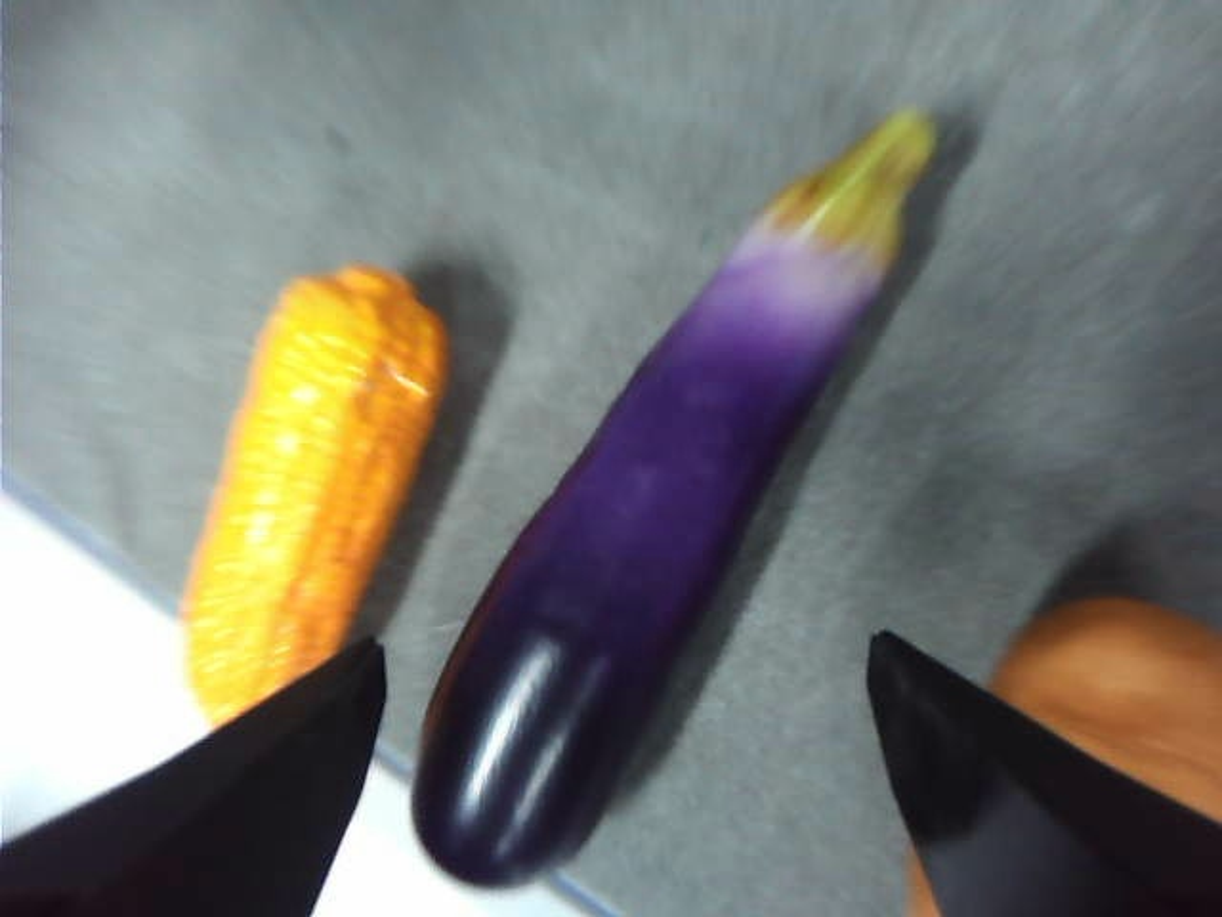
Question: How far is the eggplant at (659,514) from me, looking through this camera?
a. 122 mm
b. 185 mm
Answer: b.

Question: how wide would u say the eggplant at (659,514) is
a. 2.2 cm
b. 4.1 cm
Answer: b.

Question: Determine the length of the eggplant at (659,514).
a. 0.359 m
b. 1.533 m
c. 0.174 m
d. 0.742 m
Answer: c.

